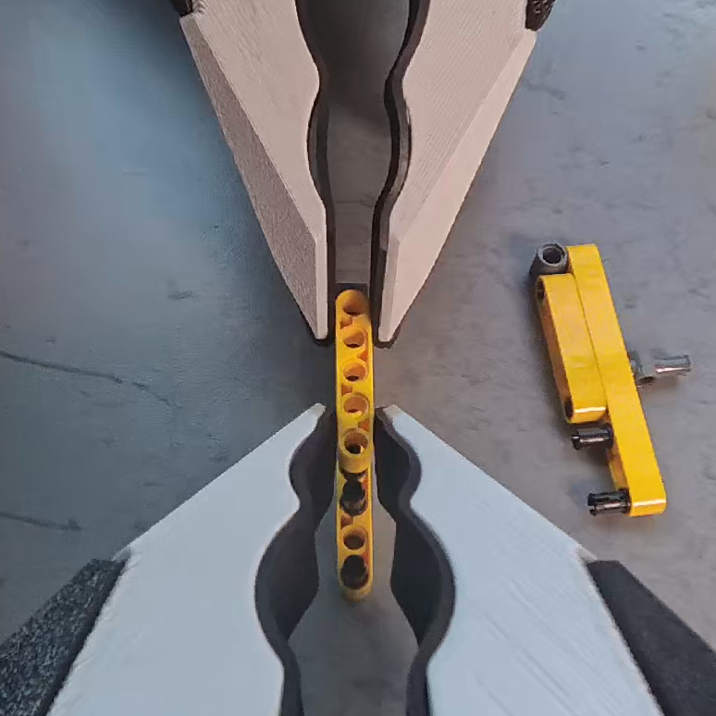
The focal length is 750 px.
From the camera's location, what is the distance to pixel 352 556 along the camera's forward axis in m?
0.147

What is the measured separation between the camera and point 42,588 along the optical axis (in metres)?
0.155

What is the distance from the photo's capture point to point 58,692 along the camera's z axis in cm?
7.2

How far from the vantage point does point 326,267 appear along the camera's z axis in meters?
0.157

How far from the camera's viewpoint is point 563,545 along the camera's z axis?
3.75 inches

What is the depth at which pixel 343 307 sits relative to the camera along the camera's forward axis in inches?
6.59

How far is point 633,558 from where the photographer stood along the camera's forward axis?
0.534ft

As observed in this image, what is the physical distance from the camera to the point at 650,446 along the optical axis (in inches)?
6.66

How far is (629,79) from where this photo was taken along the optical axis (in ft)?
0.766
